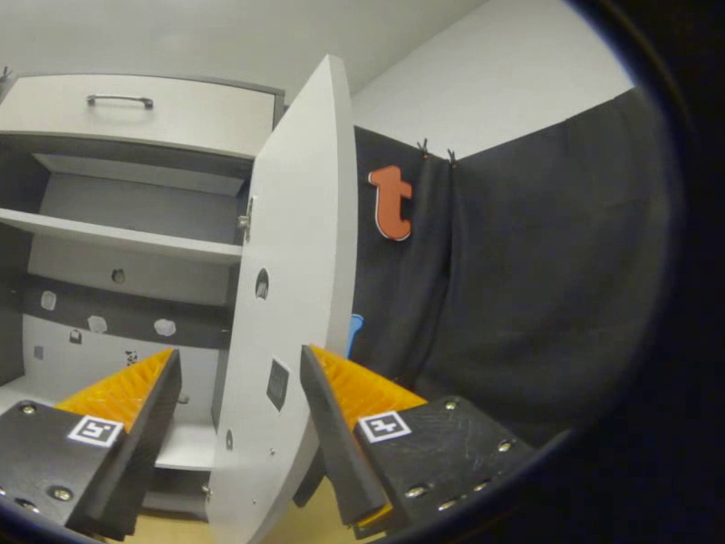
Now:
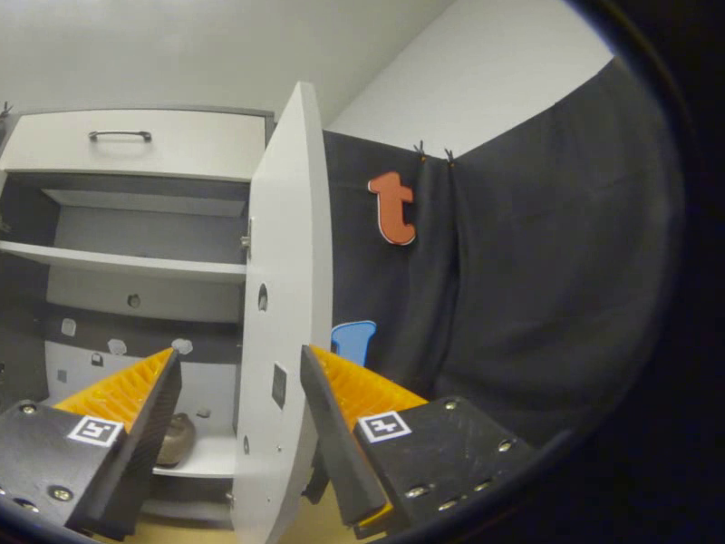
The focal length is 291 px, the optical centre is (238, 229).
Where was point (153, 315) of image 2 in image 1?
[137, 293]
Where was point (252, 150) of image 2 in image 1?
[259, 127]
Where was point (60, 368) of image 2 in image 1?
[37, 344]
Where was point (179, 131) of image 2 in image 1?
[184, 101]
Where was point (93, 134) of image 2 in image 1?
[92, 98]
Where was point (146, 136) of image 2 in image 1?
[147, 103]
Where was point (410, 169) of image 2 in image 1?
[412, 165]
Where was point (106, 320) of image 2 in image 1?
[88, 295]
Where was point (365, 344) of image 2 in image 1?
[351, 338]
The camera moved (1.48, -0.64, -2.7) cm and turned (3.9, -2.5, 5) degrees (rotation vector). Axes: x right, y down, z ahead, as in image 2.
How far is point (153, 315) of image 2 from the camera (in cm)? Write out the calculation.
In image 1: (137, 293)
Lens distortion: too large to triangulate
Depth ≈ 64.9 cm
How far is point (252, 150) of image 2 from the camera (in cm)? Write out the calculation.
In image 1: (259, 127)
Lens distortion: too large to triangulate
Depth ≈ 47.7 cm
